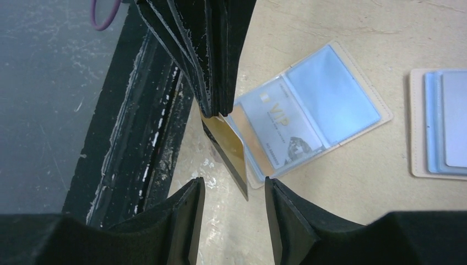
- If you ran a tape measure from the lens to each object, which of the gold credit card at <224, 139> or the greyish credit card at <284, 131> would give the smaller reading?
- The gold credit card
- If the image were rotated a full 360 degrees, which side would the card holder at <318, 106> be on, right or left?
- Right
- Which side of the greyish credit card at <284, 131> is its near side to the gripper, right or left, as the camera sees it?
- Left
